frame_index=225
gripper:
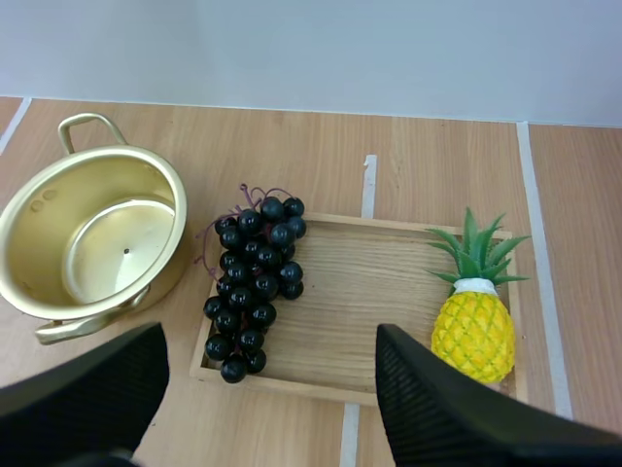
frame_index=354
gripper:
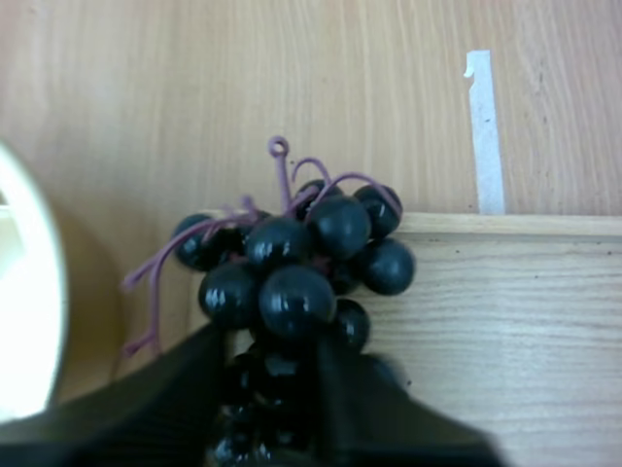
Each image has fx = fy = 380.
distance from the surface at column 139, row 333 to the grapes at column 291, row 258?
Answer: Close to 0.106 meters.
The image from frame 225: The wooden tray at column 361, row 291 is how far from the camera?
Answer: It's 0.342 meters away.
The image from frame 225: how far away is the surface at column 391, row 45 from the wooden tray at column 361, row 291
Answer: The distance is about 0.234 meters.
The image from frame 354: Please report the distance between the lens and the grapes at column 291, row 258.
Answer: Around 0.108 meters.
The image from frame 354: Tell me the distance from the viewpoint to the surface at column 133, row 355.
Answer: I'd say 0.171 meters.
